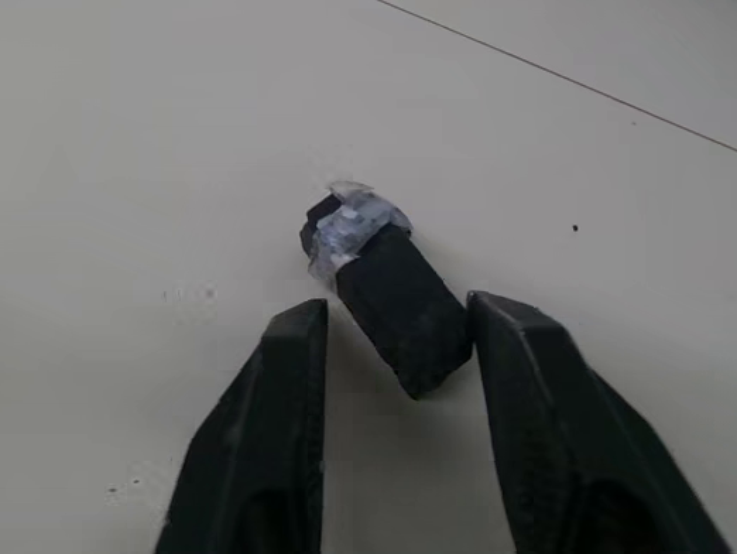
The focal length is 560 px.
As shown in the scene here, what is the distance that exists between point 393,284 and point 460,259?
1.17 inches

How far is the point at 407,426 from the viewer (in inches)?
4.06

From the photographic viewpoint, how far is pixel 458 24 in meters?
0.16

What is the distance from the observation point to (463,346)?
9.7cm

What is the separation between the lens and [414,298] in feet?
0.32

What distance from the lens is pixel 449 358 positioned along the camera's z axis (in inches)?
3.75

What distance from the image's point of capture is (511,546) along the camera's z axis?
8.5 cm

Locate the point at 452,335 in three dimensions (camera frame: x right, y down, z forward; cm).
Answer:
(1.4, 1.0, 9.5)

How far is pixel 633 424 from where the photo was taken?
0.218 feet

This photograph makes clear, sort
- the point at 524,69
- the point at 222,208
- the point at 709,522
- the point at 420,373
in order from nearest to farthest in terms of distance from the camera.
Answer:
the point at 709,522
the point at 420,373
the point at 222,208
the point at 524,69

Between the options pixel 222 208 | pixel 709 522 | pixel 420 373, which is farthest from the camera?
pixel 222 208

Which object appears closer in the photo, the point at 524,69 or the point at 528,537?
the point at 528,537

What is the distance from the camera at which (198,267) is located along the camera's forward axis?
0.369 feet

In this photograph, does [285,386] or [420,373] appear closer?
[285,386]

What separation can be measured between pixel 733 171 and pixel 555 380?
123 millimetres

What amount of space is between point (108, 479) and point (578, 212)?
4.54 inches

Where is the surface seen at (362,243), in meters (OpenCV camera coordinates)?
(-0.001, -0.006, 0.101)

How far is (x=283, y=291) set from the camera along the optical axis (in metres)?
0.11

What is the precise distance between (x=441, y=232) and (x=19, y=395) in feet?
0.29

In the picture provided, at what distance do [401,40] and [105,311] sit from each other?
10.6 centimetres

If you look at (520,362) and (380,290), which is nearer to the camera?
(520,362)

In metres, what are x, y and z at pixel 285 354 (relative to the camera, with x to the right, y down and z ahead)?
(-0.011, 0.010, 0.075)

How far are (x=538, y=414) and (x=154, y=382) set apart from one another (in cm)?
6.9
